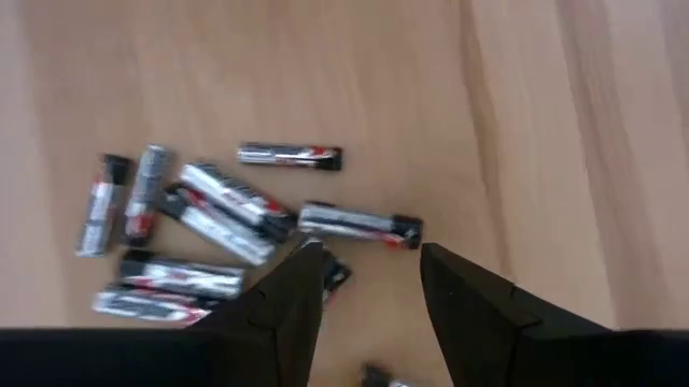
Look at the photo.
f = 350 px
From this vantage point, how far off is the silver batteries at (206,219)?
A. 0.212 m
B. 0.137 m
B. 0.137 m
Judging from the image, how far is point (202,92) from the silver batteries at (206,219)?
A. 0.031 m
B. 0.017 m
C. 0.055 m
D. 0.010 m
C. 0.055 m
From where the camera sits, does point (544,34) lie nearer than point (272,298)?
A. Yes
B. No
B. No
How far from the camera would you say point (55,274) is?
A. 0.270 m
B. 0.145 m
B. 0.145 m
What's the depth of point (516,84) in this frame?
A. 0.088 m
B. 0.267 m
C. 0.153 m
C. 0.153 m
Guess how far point (202,92) is from the lens.
A. 0.046 m
B. 0.083 m
C. 0.149 m
C. 0.149 m
At what distance from the camera does point (136,239) appear?
A. 0.142 m
B. 0.331 m
C. 0.217 m
D. 0.506 m
A. 0.142 m
